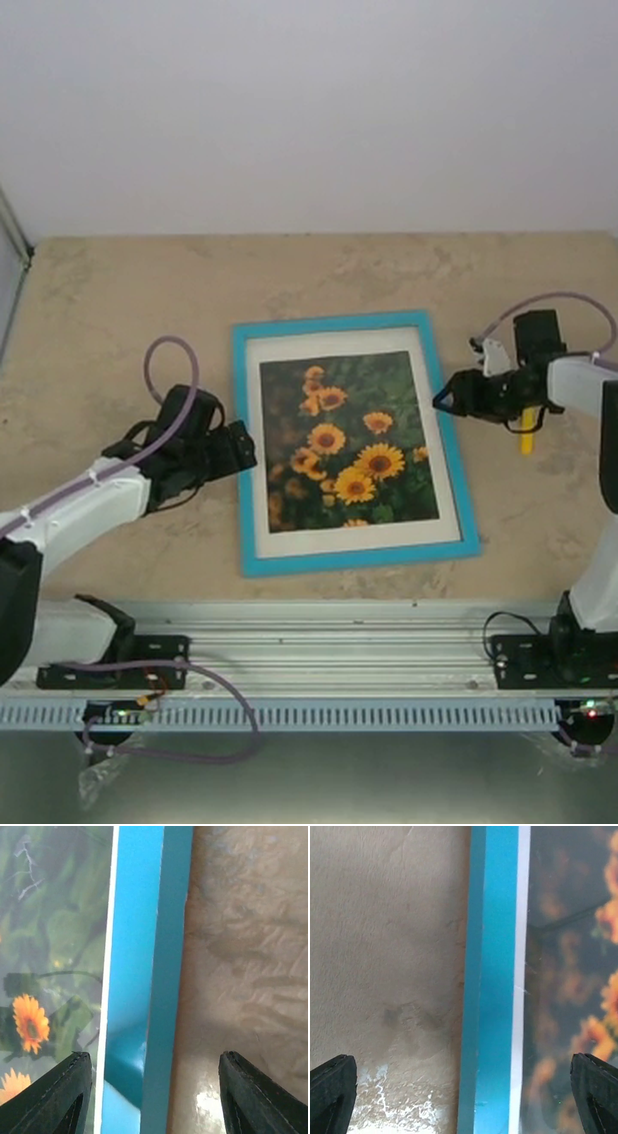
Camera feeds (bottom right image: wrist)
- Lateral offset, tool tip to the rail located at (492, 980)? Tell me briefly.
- Around 1.4 centimetres right.
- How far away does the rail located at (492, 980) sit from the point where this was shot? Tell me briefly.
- Around 12.6 centimetres.
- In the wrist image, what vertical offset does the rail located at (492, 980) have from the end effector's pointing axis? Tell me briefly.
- 1.7 centimetres up relative to the gripper axis.
